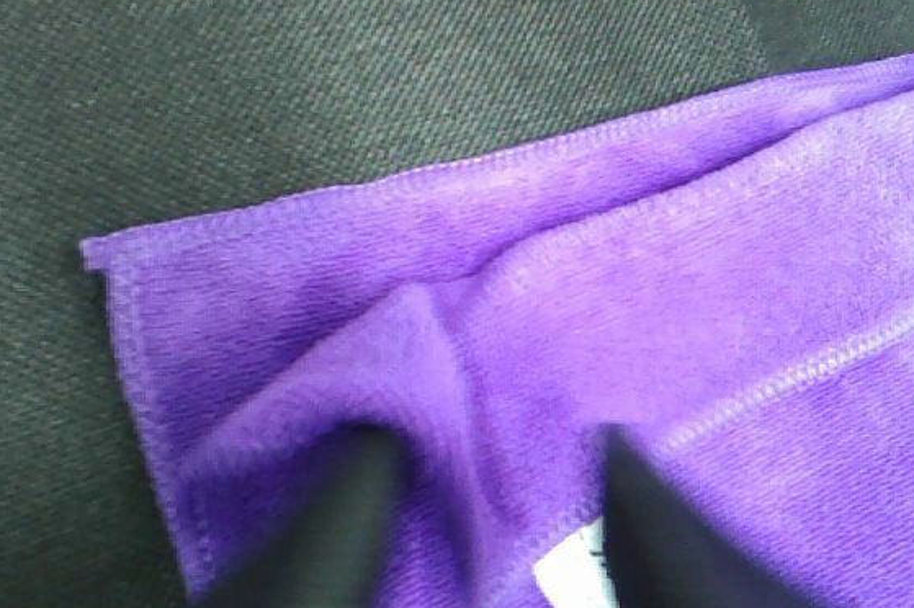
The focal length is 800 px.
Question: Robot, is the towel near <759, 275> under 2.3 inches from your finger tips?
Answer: No.

